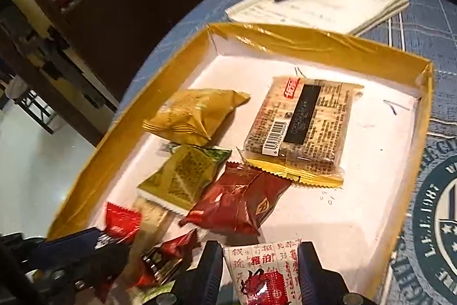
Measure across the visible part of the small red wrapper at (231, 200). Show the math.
True size ≈ 3.8 cm
Edges: (209, 186), (263, 220)
Size in pixels = √((263 - 209)² + (220 - 186)²) = 64 px
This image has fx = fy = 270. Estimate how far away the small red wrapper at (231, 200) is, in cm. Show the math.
Distance from the camera = focal length · true size / size in pixels = 270 · 3.8 / 64 = 16.0 cm
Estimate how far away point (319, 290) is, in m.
0.085
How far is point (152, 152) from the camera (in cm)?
23.9
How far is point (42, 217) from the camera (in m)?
1.338
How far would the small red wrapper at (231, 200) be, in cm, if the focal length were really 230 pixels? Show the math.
Distance from the camera = focal length · true size / size in pixels = 230 · 3.8 / 64 = 13.7 cm
